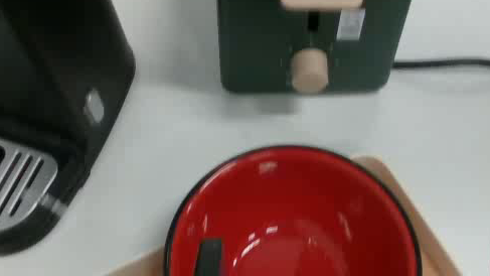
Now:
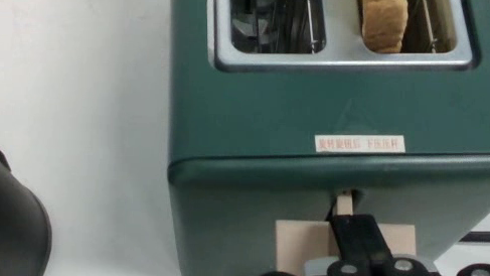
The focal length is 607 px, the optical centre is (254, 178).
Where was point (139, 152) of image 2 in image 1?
[192, 17]
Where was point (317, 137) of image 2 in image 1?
out of view
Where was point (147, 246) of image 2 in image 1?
[198, 73]
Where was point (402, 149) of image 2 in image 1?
out of view
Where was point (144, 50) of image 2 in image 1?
out of view
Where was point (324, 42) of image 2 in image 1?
out of view
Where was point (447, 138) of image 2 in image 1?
out of view
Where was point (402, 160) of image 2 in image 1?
out of view
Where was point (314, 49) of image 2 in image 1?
out of view
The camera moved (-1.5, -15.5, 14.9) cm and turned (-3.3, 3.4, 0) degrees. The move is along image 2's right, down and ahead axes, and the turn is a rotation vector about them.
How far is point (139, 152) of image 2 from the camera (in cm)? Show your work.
Match in image 1: (192, 17)
Lens distortion: small
Corrected for the turn = (192, 17) rotated by (3.3, -3.4, 0) degrees = (154, -23)
Shift in y = -23 - 152 = -175 px
Pixels from centre = -23 - 178 = -201 px
Depth = (focal length * move down - pixels from centre * move ahead) / shift = (607 * (-15.5) - (-201) * 14.9) / (-175) = (-9408.5 - (-2994.9)) / (-175) = -6413.6 / (-175) = 36.6 cm
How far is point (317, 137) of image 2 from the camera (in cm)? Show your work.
Match in image 1: out of view, so can't triangulate
Depth ≈ 20.2 cm
